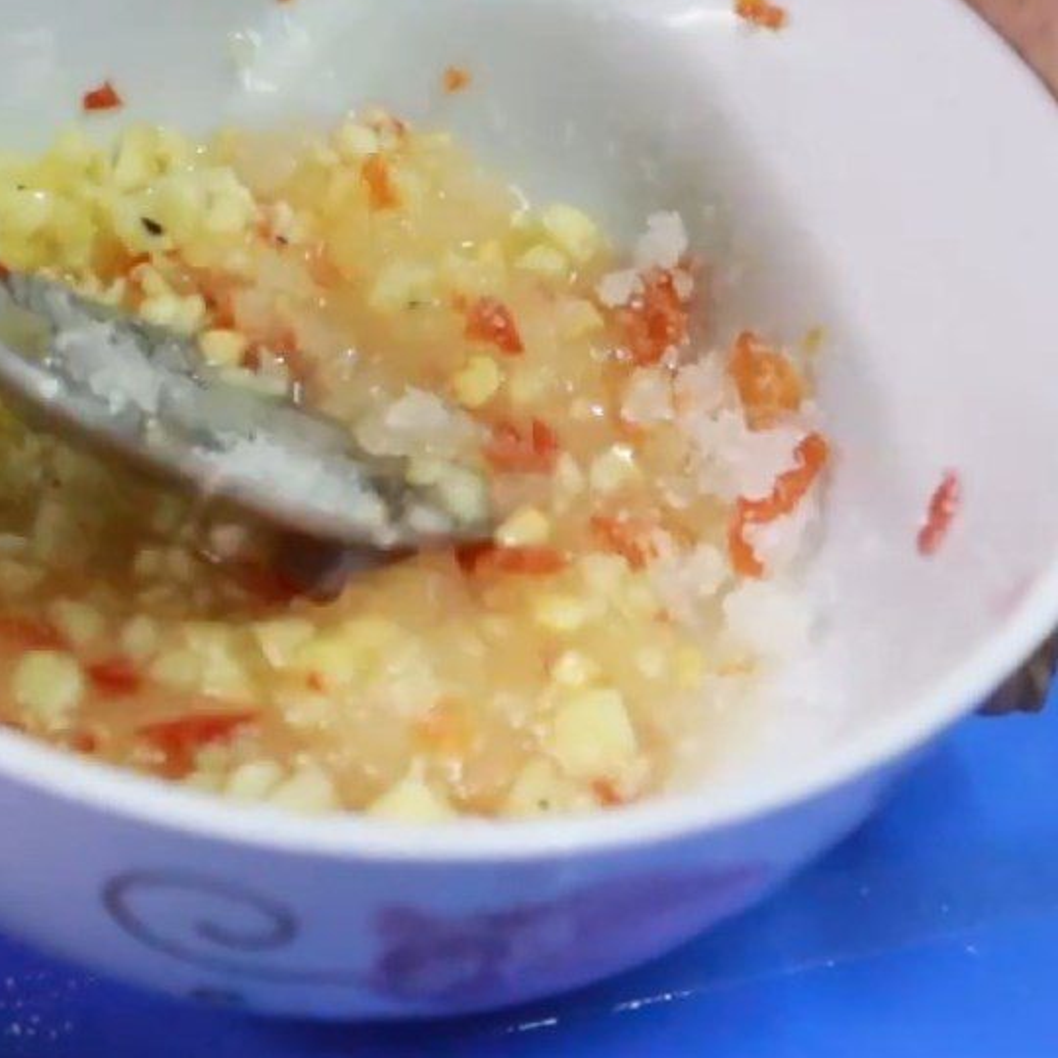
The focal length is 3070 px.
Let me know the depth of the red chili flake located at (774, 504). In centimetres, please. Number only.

23.2

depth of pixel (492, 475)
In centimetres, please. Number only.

23.5

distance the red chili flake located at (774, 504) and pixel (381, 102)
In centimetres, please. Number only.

5.2

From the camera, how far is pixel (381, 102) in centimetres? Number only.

26.1

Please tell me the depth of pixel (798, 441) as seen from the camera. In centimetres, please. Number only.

23.4

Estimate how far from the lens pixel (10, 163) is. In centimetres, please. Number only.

25.2

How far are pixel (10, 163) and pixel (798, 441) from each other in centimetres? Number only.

6.8

